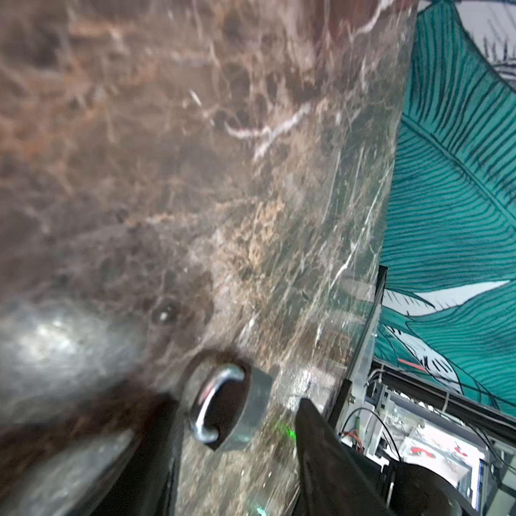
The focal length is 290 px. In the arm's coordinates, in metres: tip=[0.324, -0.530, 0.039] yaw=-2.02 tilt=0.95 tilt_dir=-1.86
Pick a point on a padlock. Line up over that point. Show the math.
Padlock: pixel (255, 415)
Where the gripper would land: (208, 401)
Offset right in the picture ~ 0.021 m
Offset up in the picture ~ -0.020 m
Picture right, in the arm's axes = (cos(yaw), sin(yaw)) = (cos(-2.02), sin(-2.02)) = (-0.434, -0.901)
Picture up, in the arm's axes = (-sin(yaw), cos(yaw)) = (0.901, -0.434)
Move = offset right * picture right + offset up * picture up = 0.021 * (-0.434, -0.901) + (-0.020) * (0.901, -0.434) = (-0.027, -0.010) m
Goal = tip + move = (0.324, -0.530) + (-0.027, -0.010) = (0.297, -0.540) m
Length of the move = sqrt((-0.027)**2 + (-0.010)**2) = 0.029 m
Lined up before moving (within 0.02 m)? 0.029 >= 0.02, so no
